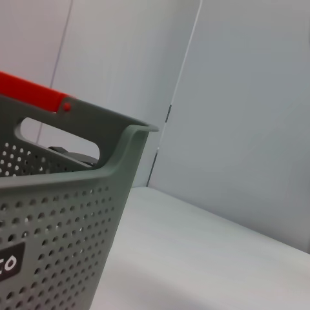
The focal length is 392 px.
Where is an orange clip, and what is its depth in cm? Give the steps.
Pixel: (21, 90)
Opposite edges: (18, 100), (25, 79)
Span in pixels = sqrt((25 - 18)^2 + (100 - 79)^2) = 22 px
Actual span ≈ 2.4 cm
Distance = focal length * actual span / span in pixels = 392 * 2.4 / 22 = 42.8 cm
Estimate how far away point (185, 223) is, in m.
0.765
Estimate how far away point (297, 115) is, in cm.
85.1
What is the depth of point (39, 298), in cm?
27.5
